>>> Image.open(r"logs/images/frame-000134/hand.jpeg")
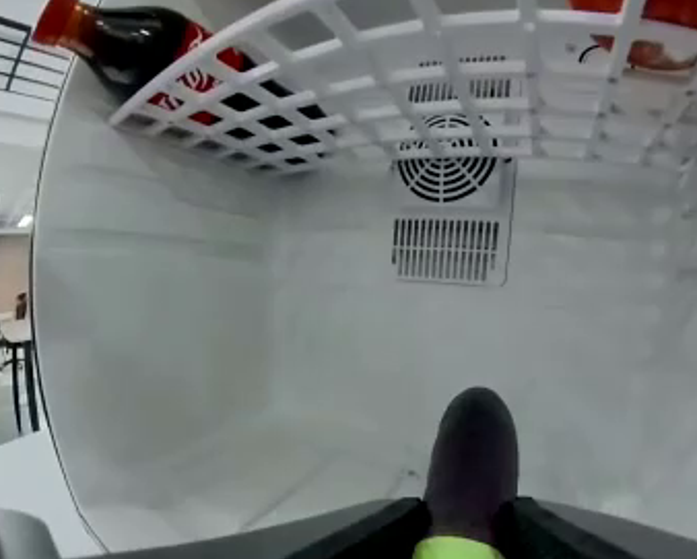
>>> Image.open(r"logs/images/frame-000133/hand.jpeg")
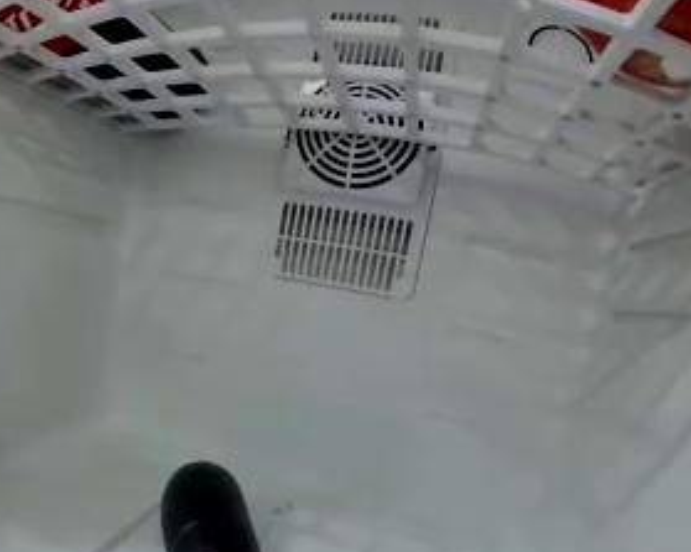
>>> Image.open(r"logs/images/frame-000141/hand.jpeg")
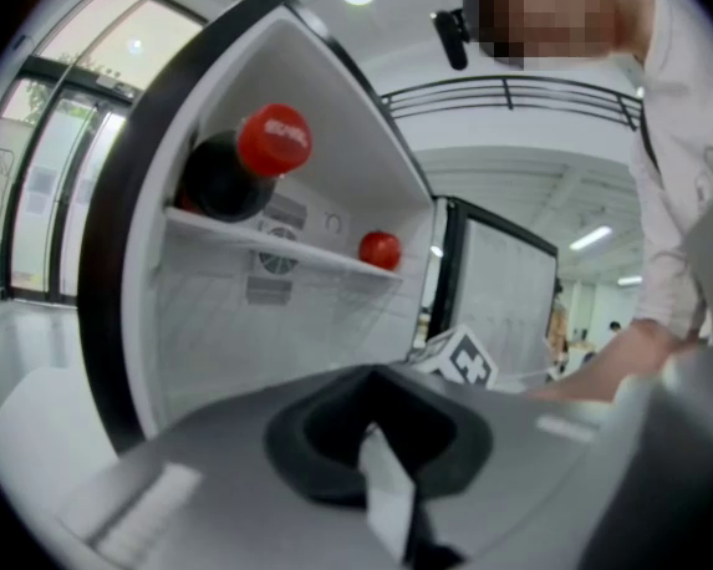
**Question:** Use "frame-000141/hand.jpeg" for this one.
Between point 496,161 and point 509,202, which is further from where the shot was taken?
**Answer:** point 509,202

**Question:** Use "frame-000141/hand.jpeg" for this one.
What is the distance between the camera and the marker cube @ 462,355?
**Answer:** approx. 0.147 m

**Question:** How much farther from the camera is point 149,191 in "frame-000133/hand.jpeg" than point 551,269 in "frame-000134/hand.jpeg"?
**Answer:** 0.086 m

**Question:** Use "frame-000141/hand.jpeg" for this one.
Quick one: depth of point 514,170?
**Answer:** approx. 1.547 m

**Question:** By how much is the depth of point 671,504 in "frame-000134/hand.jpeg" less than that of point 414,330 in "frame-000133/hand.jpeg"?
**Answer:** 0.165 m

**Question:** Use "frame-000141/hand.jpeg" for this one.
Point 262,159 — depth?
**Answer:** approx. 0.060 m

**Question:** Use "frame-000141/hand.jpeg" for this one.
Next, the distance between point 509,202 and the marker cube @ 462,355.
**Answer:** approx. 3.256 m

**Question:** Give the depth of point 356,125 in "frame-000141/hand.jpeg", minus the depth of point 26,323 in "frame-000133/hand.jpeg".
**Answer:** -0.026 m

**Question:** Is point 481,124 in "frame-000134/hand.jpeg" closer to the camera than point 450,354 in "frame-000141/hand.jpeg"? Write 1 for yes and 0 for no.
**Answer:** 0

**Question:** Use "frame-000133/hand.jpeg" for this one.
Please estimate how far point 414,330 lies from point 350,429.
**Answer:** approx. 0.080 m

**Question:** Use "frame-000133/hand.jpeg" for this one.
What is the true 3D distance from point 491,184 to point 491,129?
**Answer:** approx. 0.055 m

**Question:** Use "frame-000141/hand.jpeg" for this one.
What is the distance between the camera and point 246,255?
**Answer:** approx. 0.283 m

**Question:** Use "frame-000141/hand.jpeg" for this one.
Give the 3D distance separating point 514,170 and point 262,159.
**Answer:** approx. 2.741 m

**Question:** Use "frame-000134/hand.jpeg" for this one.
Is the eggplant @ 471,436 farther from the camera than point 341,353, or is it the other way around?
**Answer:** point 341,353

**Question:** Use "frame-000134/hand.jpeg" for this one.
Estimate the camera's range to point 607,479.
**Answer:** approx. 0.144 m

